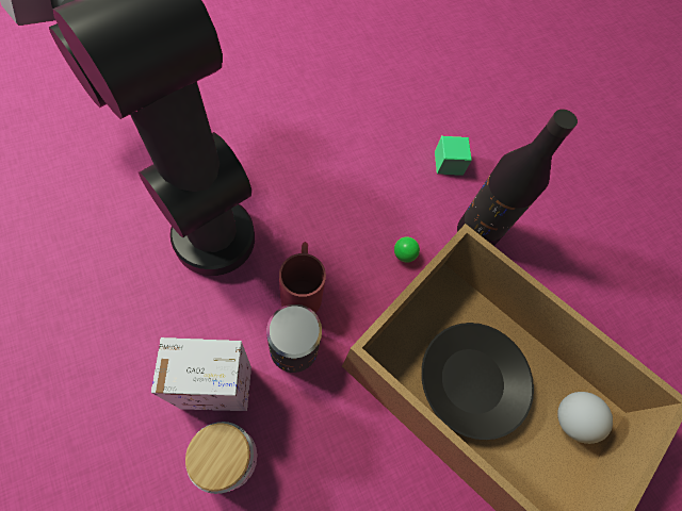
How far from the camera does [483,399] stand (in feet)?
2.38

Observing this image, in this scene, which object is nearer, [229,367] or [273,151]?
[229,367]

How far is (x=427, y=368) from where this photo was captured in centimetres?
72.1

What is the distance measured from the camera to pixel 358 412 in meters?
0.71

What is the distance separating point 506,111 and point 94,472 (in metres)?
0.95

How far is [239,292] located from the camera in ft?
2.51

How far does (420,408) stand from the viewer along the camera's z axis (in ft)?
1.97

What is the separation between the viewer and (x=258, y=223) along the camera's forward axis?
819 mm

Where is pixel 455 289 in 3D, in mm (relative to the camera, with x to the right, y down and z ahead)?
(192, 56, 800)

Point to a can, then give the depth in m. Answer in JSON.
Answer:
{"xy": [293, 338], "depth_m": 0.632}

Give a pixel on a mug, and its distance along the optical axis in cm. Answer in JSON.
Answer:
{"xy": [302, 280], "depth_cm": 77.7}

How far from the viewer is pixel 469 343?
75.5 centimetres

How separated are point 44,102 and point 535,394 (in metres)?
0.99

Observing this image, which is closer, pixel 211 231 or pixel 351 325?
pixel 211 231

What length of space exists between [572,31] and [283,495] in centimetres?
112.9

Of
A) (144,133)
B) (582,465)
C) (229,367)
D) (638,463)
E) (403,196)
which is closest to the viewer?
(144,133)

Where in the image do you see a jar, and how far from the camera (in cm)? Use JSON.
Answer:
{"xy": [221, 458], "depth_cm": 57.7}

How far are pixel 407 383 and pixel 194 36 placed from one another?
0.55 m

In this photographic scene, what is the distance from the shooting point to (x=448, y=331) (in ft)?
2.44

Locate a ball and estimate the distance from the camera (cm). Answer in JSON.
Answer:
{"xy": [585, 417], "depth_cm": 66.5}

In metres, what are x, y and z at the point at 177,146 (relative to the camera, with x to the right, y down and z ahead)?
(-0.179, -0.119, 0.522)
